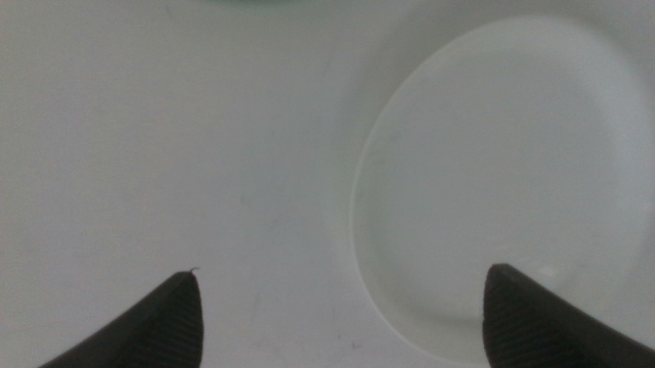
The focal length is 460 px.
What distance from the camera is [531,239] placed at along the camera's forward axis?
26.8cm

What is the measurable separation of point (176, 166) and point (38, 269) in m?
0.076

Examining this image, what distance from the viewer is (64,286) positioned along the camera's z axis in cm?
21.4

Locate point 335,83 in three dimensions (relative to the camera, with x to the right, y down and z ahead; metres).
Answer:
(0.001, -0.050, 0.225)

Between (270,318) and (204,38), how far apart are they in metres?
0.142

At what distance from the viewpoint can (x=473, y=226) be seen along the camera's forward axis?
0.256 meters

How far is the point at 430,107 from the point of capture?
235 millimetres

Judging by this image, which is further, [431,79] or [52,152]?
[431,79]

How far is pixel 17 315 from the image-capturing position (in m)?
0.211

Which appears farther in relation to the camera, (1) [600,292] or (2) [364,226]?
(1) [600,292]

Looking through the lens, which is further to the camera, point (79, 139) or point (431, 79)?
point (431, 79)

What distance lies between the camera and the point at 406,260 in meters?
0.251

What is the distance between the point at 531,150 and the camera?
0.256m

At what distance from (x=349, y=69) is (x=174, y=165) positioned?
95mm

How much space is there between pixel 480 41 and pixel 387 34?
0.049 meters

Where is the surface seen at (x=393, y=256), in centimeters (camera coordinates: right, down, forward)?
(3.3, 3.7, 24.8)

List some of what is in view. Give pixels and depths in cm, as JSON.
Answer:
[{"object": "white bowl", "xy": [512, 194], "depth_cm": 25.9}]

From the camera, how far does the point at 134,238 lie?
21.7cm
